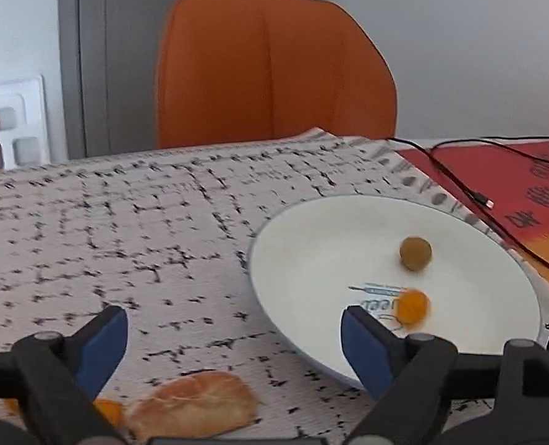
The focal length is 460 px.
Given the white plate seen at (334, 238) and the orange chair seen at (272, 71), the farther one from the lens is the orange chair.
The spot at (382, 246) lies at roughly 14.4 in from the camera.
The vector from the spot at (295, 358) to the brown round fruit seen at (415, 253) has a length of 5.2 in.
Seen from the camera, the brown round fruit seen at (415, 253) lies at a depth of 13.6 in.
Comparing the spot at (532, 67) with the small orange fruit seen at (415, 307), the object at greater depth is the spot at (532, 67).
